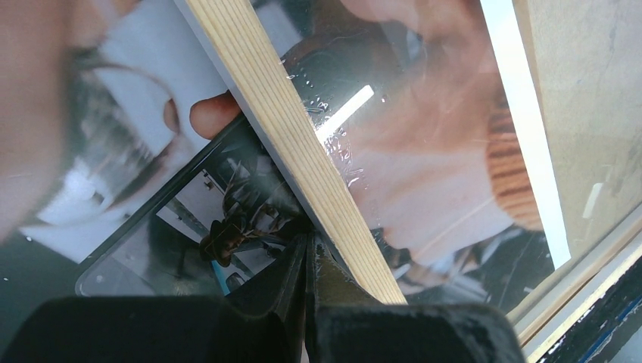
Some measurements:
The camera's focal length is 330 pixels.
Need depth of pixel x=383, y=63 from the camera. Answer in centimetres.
14.0 cm
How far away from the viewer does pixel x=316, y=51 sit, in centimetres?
12.7 cm
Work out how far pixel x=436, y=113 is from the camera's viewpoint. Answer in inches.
6.3 in
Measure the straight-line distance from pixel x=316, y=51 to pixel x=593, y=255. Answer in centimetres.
30.6 cm
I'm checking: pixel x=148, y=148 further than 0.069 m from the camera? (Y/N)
Y
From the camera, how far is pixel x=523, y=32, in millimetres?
168 mm
